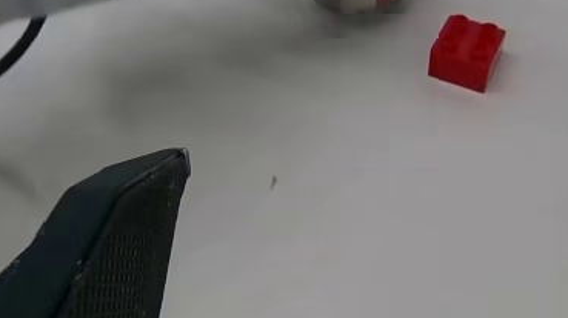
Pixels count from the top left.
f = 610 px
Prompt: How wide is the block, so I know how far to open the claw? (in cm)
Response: About 3.3cm.

